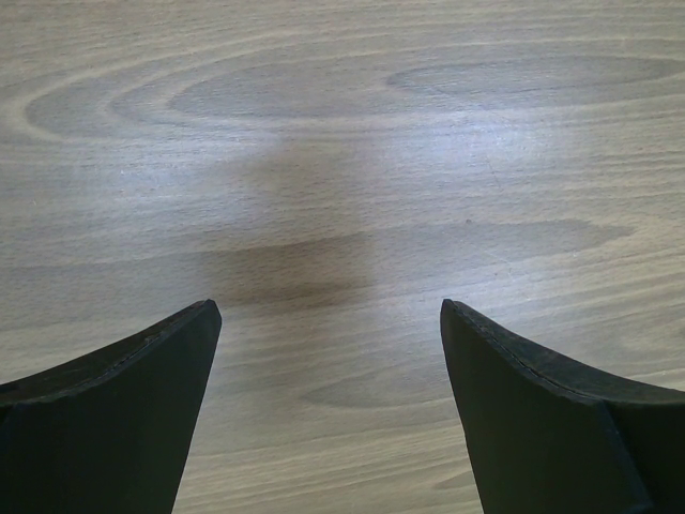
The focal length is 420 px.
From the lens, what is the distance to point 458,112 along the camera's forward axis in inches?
7.68

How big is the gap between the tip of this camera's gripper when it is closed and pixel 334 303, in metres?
0.055

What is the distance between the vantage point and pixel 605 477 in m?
0.060

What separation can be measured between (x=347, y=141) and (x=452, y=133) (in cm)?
5.0

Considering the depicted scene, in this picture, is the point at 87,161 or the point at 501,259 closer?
the point at 87,161

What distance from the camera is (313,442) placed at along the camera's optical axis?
0.217m

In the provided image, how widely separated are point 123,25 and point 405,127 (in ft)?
0.411

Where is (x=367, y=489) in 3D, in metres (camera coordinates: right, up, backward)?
(0.012, -0.124, -0.227)

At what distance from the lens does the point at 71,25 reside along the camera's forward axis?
0.546 ft

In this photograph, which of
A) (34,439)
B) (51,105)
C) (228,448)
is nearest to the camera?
(34,439)

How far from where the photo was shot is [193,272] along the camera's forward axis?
0.630ft

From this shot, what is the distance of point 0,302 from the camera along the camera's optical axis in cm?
18.3

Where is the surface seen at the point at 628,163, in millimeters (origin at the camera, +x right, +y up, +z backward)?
(145, 51, -212)

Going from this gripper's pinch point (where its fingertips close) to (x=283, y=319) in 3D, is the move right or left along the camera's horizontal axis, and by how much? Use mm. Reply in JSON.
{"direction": "left", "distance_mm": 24}

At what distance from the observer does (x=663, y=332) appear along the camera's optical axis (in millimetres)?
234

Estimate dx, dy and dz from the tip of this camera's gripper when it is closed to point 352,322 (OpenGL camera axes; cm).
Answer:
(0.9, -1.3, -5.8)

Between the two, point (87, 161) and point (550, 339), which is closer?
point (87, 161)

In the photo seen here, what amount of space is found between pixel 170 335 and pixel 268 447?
12.7 cm

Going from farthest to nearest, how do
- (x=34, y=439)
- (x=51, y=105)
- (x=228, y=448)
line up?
1. (x=228, y=448)
2. (x=51, y=105)
3. (x=34, y=439)

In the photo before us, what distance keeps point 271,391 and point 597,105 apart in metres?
0.214

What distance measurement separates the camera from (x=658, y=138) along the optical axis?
0.694 ft

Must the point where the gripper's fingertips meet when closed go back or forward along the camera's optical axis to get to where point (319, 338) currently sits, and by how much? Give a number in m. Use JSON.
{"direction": "forward", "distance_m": 0.057}

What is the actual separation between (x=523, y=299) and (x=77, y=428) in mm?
202

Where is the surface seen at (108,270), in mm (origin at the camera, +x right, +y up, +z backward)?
(-106, -3, -186)

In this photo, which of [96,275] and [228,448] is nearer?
[96,275]

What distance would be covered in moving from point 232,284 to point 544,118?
0.169 meters

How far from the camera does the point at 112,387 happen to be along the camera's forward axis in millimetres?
84
